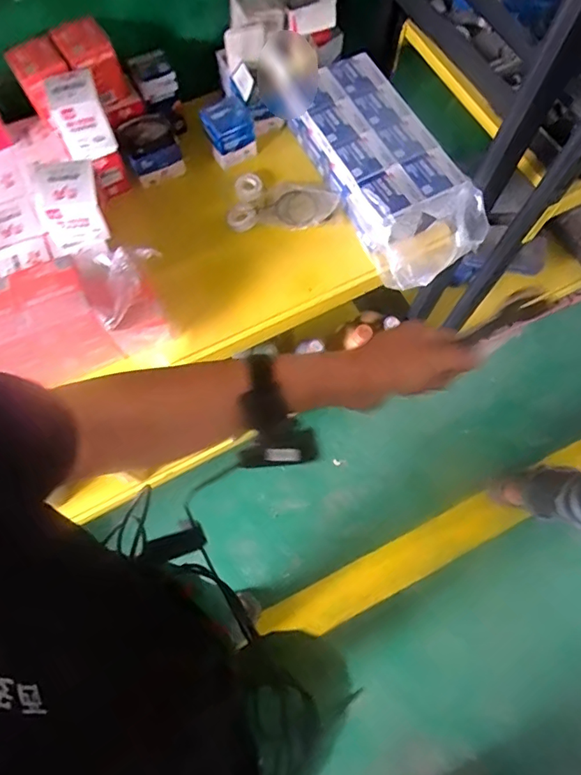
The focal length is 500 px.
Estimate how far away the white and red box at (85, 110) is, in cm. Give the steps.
Endpoints: (61, 74), (95, 161)
True size ≈ 14.9 cm
Size in pixels = √((95 − 61)² + (161 − 74)²) = 93 px
Depth = focal length × true size / size in pixels = 500 × 14.9 / 93 = 80.1 cm
